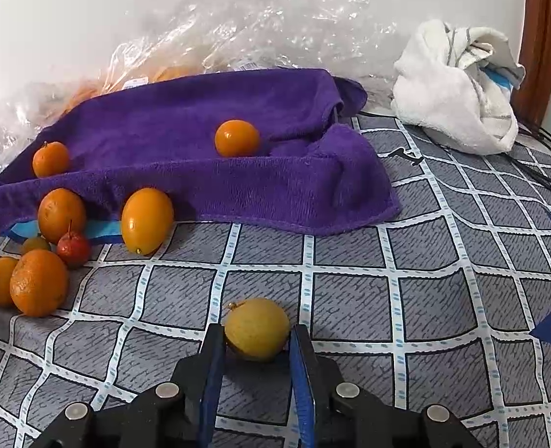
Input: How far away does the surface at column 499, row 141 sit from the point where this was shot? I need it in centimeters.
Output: Somewhere near 20.8 centimeters.
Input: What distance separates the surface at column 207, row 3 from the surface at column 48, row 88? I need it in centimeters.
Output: Roughly 29.9 centimeters.
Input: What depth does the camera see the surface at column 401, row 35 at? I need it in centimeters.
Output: 33.9 centimeters, roughly.
